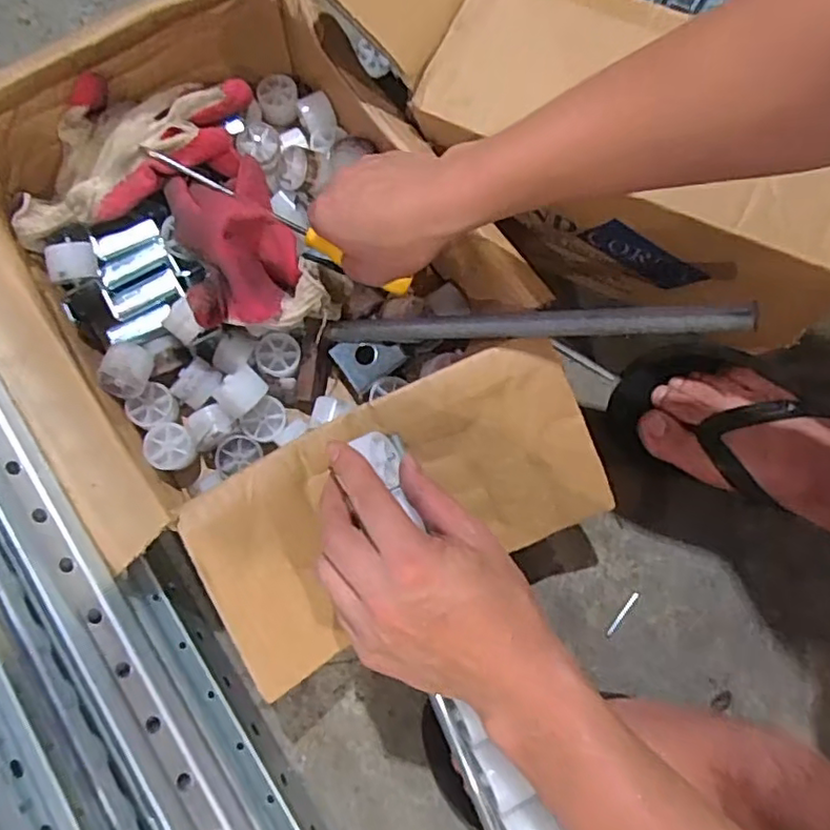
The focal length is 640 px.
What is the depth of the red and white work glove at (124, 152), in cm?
50.2
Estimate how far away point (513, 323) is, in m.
0.41
